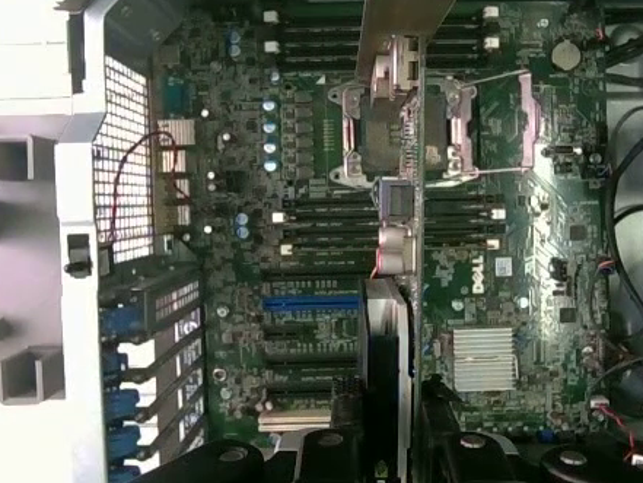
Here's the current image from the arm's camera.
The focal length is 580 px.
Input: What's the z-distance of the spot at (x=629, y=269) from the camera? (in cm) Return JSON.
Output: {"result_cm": 40.0}
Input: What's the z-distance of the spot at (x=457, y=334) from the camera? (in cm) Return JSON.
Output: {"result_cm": 39.5}
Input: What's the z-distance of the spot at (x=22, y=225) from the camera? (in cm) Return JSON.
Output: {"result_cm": 43.4}
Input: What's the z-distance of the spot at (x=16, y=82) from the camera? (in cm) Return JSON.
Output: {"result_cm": 43.2}
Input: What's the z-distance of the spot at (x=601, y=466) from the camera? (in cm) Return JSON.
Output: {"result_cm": 9.4}
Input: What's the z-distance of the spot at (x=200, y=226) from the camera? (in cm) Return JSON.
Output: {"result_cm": 40.5}
